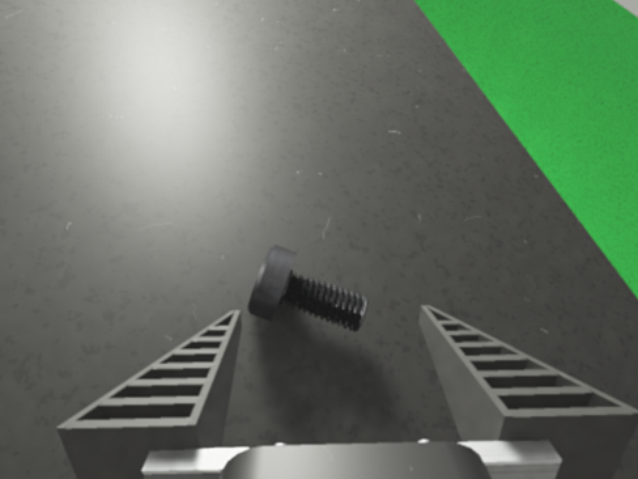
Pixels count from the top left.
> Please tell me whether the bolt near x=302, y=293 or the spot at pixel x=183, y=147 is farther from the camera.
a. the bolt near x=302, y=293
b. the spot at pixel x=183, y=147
b.
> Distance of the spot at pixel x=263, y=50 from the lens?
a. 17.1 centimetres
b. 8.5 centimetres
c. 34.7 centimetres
c.
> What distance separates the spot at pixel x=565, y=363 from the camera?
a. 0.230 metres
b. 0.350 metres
a.
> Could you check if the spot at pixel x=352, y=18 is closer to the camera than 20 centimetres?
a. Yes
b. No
b.
